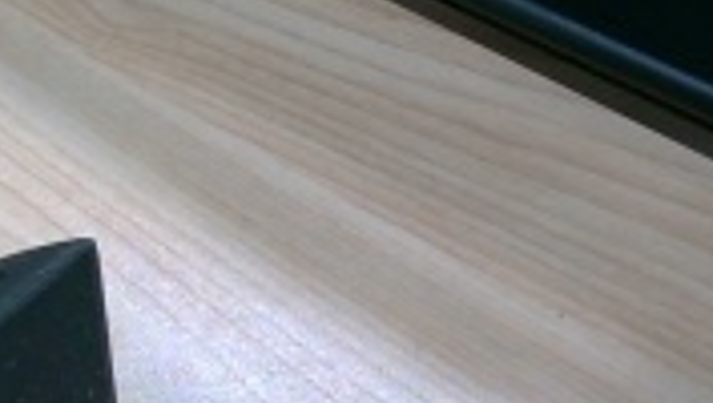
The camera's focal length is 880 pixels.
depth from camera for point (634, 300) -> From the viewpoint of this photo, point (634, 300) is 12.4 cm away.
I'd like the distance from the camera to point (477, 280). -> Point (477, 280) has a depth from the camera of 12.6 cm.
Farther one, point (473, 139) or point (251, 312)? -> Depth comparison of point (473, 139) and point (251, 312): the farther is point (473, 139).
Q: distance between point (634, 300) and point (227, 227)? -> Straight-line distance, point (634, 300) to point (227, 227): 6.0 cm.
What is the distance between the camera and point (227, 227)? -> The distance between the camera and point (227, 227) comes out to 12.9 cm.
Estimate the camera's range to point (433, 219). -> The distance between the lens and point (433, 219) is 13.2 cm.
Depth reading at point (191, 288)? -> The distance between the lens and point (191, 288) is 12.2 cm.
